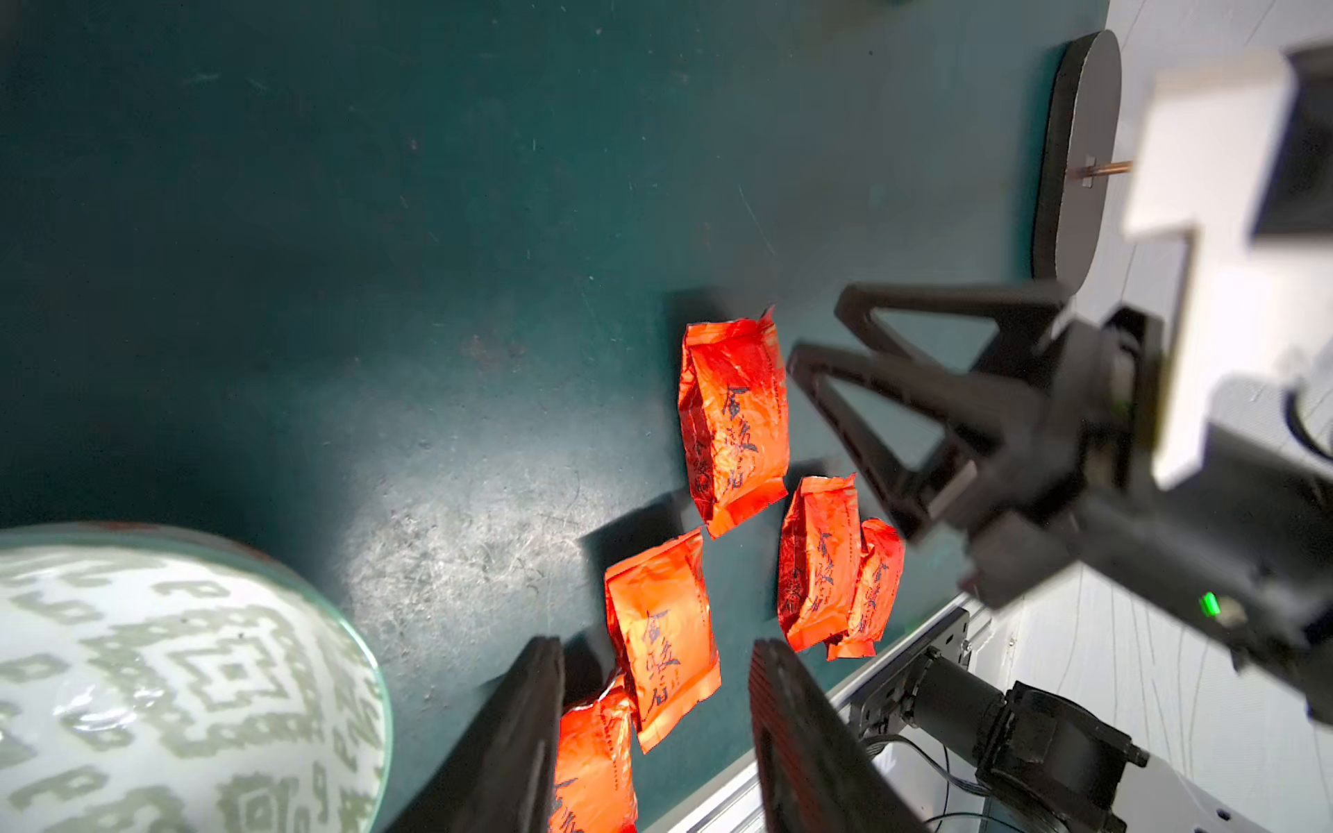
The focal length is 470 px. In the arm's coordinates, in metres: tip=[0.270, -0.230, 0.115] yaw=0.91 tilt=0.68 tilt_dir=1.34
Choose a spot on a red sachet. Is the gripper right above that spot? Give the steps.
Red sachet: at (734, 426)
Going straight down, the gripper lands at: (496, 498)
Error right in the picture ≈ 0.093 m
Error up in the picture ≈ 0.019 m
Picture right, in the arm's axes = (cos(yaw), sin(yaw)) = (cos(0.91), sin(0.91)) = (0.614, 0.790)
Picture up, in the arm's axes = (-sin(yaw), cos(yaw)) = (-0.790, 0.614)
Move = error right × picture right + error up × picture up = 0.093 × (0.614, 0.790) + 0.019 × (-0.790, 0.614) = (0.042, 0.085) m
Target = tip + move = (0.270, -0.230) + (0.042, 0.085) = (0.312, -0.145) m
Distance to move = √(0.042² + 0.085²) = 0.095 m
Lined up (within 0.02 m)? 0.095 ≥ 0.02, so no
